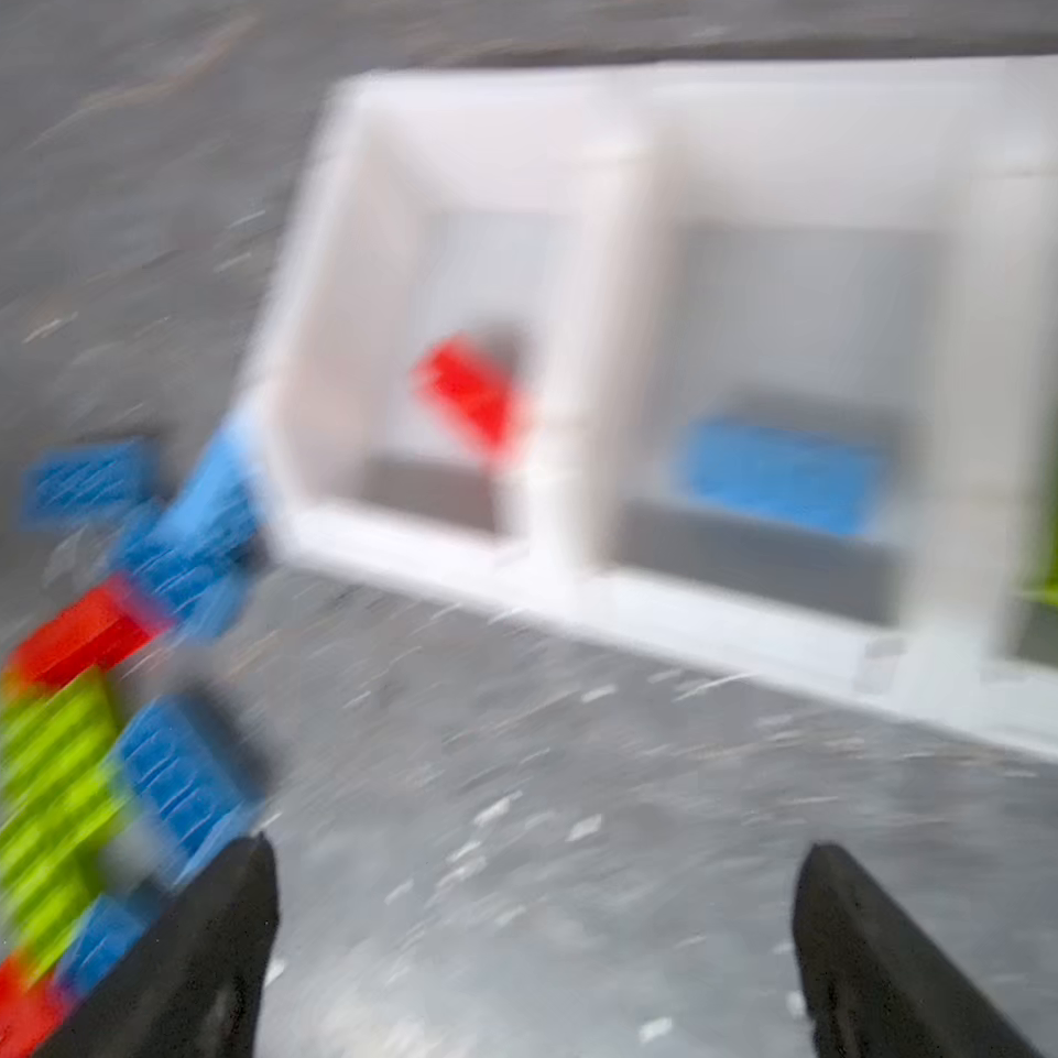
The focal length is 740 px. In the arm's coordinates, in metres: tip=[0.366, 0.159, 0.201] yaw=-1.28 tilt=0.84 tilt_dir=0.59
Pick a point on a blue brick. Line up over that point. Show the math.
Blue brick: pixel (784, 477)
Going straight down, the gripper lands at: (698, 770)
Gap right in the picture ≈ 0.039 m
Gap up in the picture ≈ 0.089 m
Picture right, in the arm's axes = (cos(yaw), sin(yaw)) = (cos(-1.28), sin(-1.28)) = (0.287, -0.958)
Picture up, in the arm's axes = (-sin(yaw), cos(yaw)) = (0.958, 0.287)
Move = gap right * picture right + gap up * picture up = 0.039 * (0.287, -0.958) + 0.089 * (0.958, 0.287) = (0.096, -0.012) m
Target = tip + move = (0.366, 0.159) + (0.096, -0.012) = (0.462, 0.147) m
Length of the move = sqrt(0.096^2 + (-0.012)^2) = 0.097 m
Lined up already (within 0.02 m)? 0.097 >= 0.02, so no
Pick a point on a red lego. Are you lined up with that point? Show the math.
Red lego: pixel (94, 633)
Going straight down, the gripper lands at: (698, 770)
Gap right in the picture ≈ -0.260 m
Gap up in the picture ≈ 0.052 m
Picture right, in the arm's axes = (cos(yaw), sin(yaw)) = (cos(-1.28), sin(-1.28)) = (0.287, -0.958)
Picture up, in the arm's axes = (-sin(yaw), cos(yaw)) = (0.958, 0.287)
Move = gap right * picture right + gap up * picture up = -0.260 * (0.287, -0.958) + 0.052 * (0.958, 0.287) = (-0.025, 0.264) m
Target = tip + move = (0.366, 0.159) + (-0.025, 0.264) = (0.341, 0.423) m
Length of the move = sqrt((-0.025)^2 + 0.264^2) = 0.265 m
Lined up (within 0.02 m)? 0.265 >= 0.02, so no
